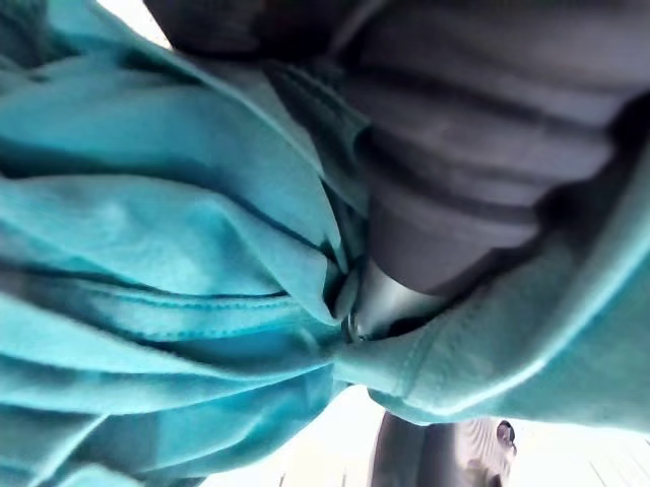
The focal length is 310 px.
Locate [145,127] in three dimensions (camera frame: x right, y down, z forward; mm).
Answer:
(-45, -30, 74)

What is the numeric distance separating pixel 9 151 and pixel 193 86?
44mm

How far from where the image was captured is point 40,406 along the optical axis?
0.072m

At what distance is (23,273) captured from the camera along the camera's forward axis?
2.76 inches

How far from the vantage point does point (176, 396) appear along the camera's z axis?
77 mm

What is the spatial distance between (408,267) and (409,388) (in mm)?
31

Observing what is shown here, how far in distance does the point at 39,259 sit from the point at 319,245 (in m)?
0.065

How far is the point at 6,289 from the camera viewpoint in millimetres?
69

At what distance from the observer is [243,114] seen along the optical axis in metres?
0.077

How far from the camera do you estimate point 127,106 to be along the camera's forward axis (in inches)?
2.87

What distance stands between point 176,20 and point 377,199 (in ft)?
0.252

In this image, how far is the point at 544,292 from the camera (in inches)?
2.52

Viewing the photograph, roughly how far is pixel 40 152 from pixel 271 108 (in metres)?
0.055

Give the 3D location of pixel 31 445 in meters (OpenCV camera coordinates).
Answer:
(-0.074, 0.048, 0.074)

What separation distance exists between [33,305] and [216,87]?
65mm

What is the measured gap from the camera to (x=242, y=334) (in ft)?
0.260

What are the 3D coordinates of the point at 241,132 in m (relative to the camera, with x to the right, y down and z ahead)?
(-0.023, -0.030, 0.077)

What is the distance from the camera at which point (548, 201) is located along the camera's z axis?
6.1cm
